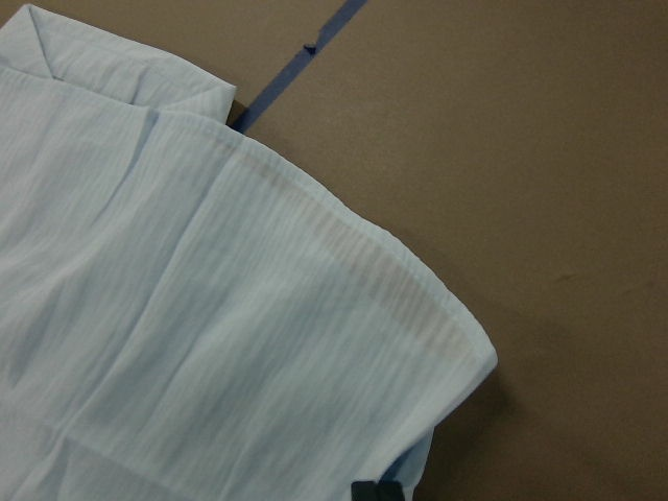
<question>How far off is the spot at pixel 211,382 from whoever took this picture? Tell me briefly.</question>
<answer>Around 0.199 metres.</answer>
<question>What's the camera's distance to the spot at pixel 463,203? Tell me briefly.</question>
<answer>0.199 metres, roughly.</answer>
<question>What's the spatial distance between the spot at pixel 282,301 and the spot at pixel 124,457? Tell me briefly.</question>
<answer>Just about 0.091 metres.</answer>
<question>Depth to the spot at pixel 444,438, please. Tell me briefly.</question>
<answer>0.173 metres from the camera.</answer>
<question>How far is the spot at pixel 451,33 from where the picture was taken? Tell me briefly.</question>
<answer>Roughly 0.228 metres from the viewpoint.</answer>
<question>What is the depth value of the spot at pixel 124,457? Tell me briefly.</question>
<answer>0.199 metres.</answer>
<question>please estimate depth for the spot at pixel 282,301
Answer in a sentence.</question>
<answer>Its depth is about 0.202 metres.</answer>
